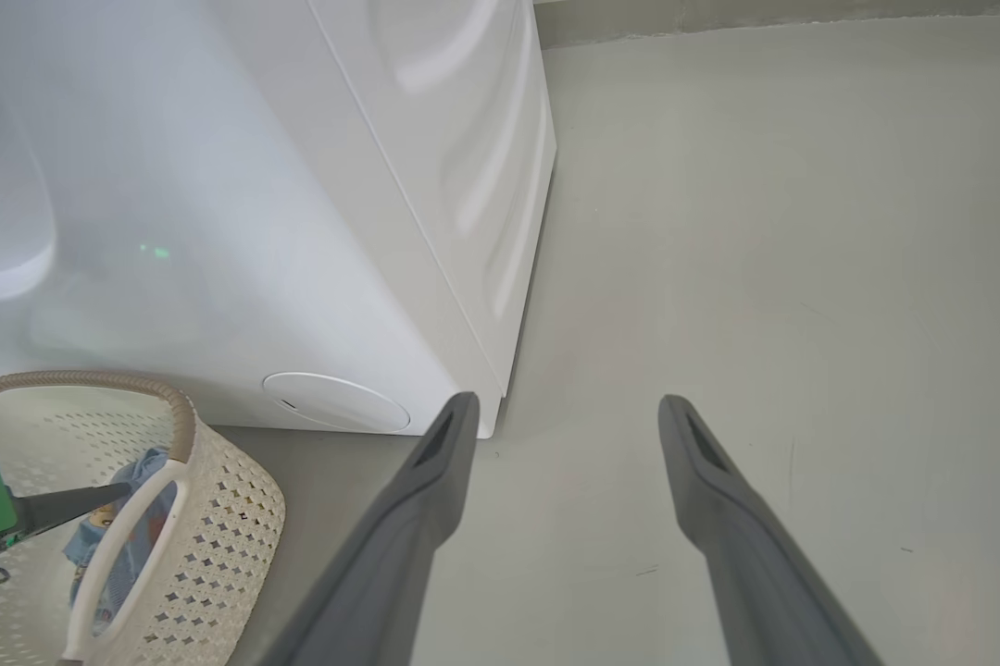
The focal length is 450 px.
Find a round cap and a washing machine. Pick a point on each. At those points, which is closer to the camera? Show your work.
Round cap: pixel (334, 403), depth ~ 32.8 cm
Washing machine: pixel (239, 185), depth ~ 16.1 cm
Depths: 16.1 < 32.8
Closer: washing machine
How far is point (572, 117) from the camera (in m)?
0.630
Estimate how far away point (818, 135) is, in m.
0.522
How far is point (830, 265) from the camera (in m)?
0.417
